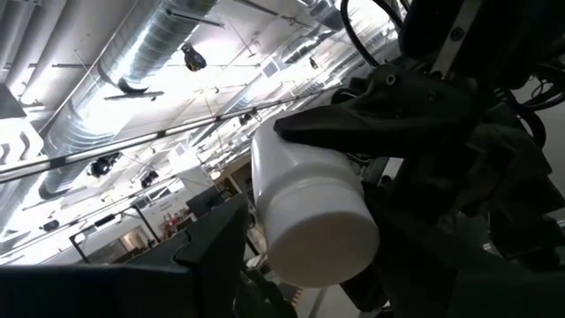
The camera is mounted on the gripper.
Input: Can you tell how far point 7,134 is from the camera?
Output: 2.06 m.
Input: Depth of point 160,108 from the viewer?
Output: 3.72 m.
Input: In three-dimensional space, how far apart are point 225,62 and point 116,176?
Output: 2.35 m.
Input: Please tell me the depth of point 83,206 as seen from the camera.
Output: 4.02 m.
